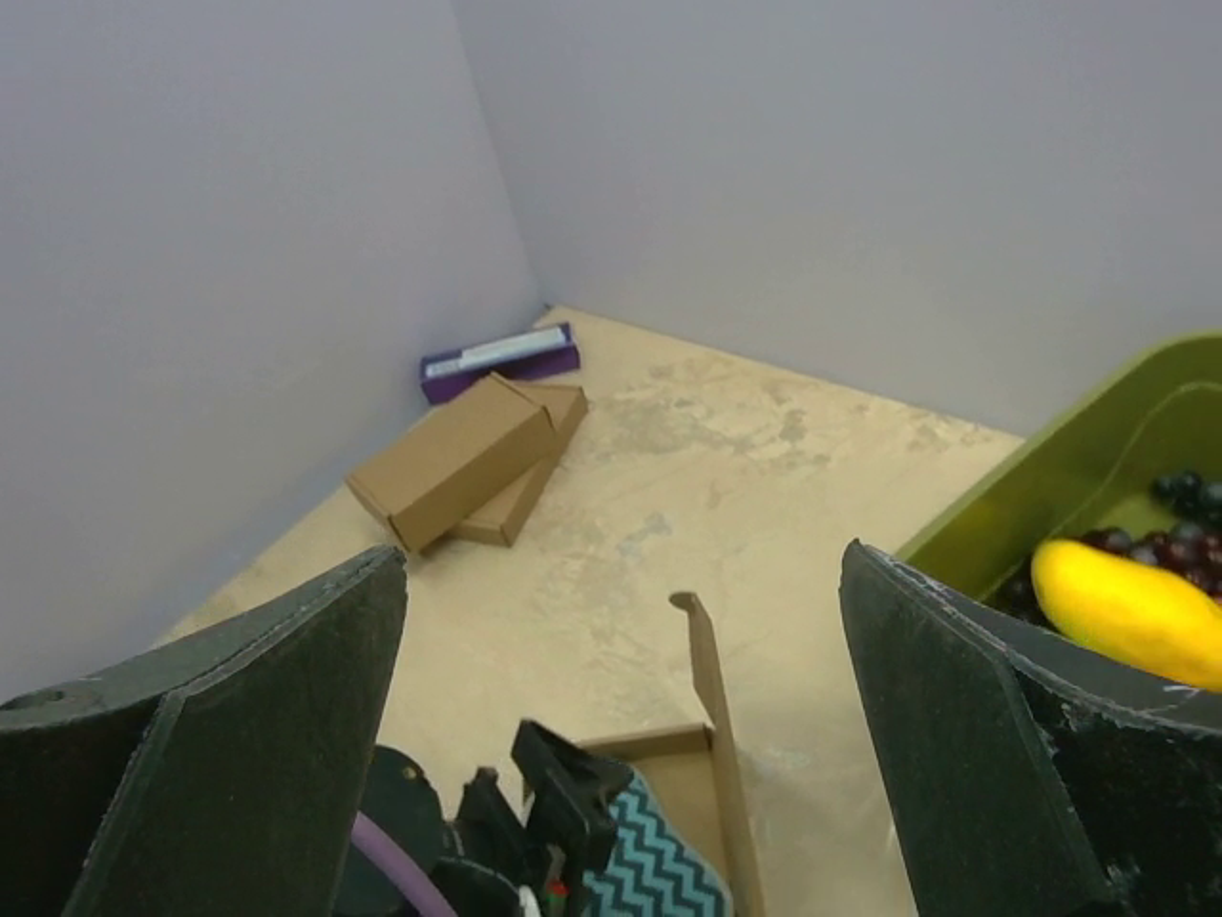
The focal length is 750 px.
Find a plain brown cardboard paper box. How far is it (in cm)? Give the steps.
Pixel: (482, 440)
Endpoints: (377, 516), (534, 401)
Apparent size = √((534 - 377)² + (516 - 401)²) = 195 px
Actual size ≈ 18.2 cm
Depth = focal length · actual size / apparent size = 750 · 18.2 / 195 = 70.0 cm
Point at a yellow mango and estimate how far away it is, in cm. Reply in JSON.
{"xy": [1117, 606], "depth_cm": 43.0}
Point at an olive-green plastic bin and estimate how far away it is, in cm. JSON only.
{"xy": [1083, 472], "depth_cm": 51.3}
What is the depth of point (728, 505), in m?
0.697
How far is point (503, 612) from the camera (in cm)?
66.3
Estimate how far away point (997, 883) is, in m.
0.086
